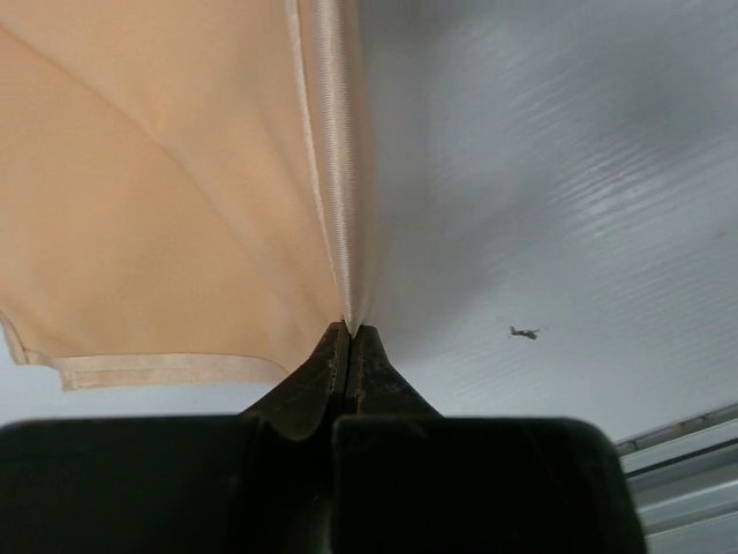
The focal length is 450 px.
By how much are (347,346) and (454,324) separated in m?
0.10

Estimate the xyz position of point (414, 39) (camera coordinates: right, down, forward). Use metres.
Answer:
(0.016, -0.091, 0.167)

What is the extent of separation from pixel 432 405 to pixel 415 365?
0.02 meters

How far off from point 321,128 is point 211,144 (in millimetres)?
44

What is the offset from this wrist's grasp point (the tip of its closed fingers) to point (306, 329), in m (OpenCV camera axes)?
(-0.022, 0.003, 0.041)

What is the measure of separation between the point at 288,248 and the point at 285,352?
0.05 metres

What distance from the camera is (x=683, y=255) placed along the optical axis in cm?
17.8

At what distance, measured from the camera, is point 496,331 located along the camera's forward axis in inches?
7.91

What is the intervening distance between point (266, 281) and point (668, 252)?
162mm

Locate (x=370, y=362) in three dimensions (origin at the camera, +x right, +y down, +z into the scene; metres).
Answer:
(0.000, 0.018, 0.105)

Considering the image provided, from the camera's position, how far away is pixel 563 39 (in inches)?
6.28

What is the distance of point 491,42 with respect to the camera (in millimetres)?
163

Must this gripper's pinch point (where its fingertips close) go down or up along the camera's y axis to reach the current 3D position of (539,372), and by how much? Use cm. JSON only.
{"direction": "down", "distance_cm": 2.4}

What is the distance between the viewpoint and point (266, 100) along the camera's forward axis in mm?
155

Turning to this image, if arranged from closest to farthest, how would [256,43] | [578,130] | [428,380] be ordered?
[256,43], [578,130], [428,380]

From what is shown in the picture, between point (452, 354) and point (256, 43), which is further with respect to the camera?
point (452, 354)

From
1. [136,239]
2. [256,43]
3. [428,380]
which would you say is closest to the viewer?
[256,43]

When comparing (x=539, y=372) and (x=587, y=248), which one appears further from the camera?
(x=539, y=372)

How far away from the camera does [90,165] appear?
0.591ft

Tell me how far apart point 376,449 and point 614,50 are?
17.9 centimetres

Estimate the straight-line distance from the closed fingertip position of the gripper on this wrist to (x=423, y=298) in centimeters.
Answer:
5.9

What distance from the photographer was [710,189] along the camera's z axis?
168 mm

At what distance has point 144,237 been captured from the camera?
19.0 cm

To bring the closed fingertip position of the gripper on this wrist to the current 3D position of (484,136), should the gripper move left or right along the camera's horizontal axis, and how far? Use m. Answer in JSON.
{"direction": "right", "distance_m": 0.049}

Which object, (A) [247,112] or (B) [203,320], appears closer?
(A) [247,112]

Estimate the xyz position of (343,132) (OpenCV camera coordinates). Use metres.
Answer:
(-0.010, -0.051, 0.151)

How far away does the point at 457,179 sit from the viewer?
0.18m
